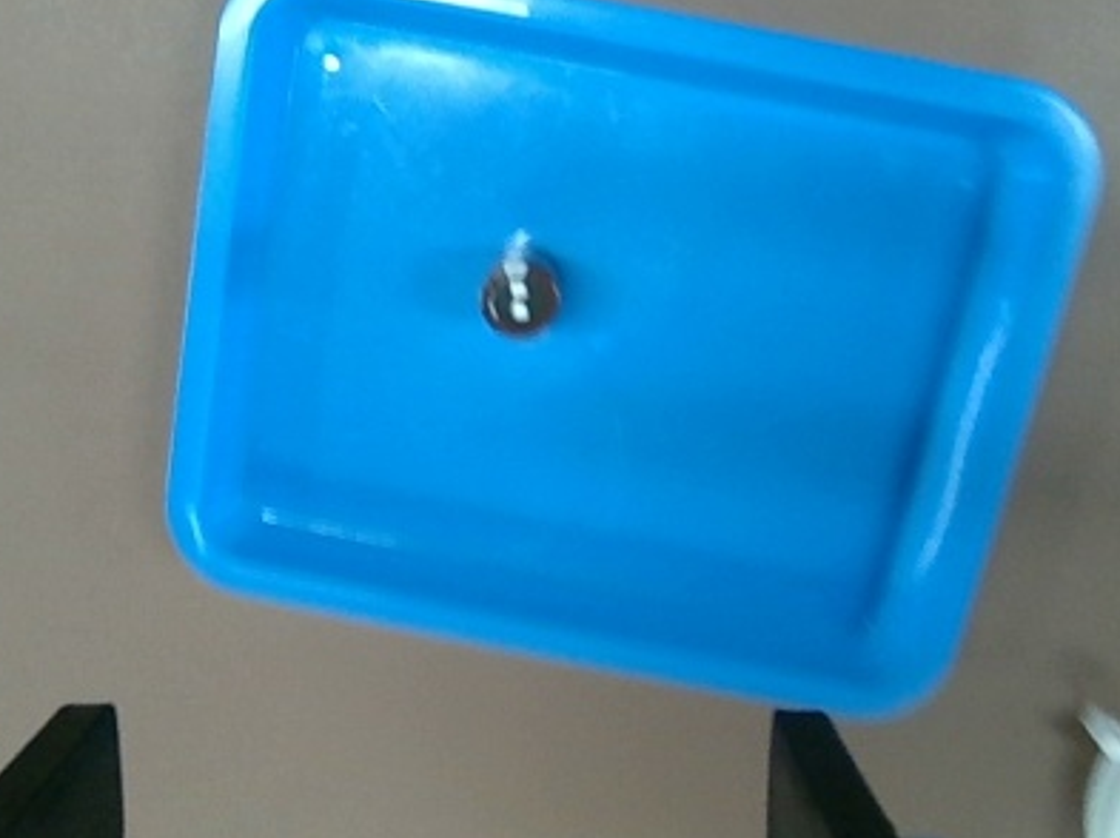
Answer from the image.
The real-world width of the blue tray at [622, 329] is close to 0.33 m.
Looking through the camera, the blue tray at [622, 329] is about 0.46 m away.
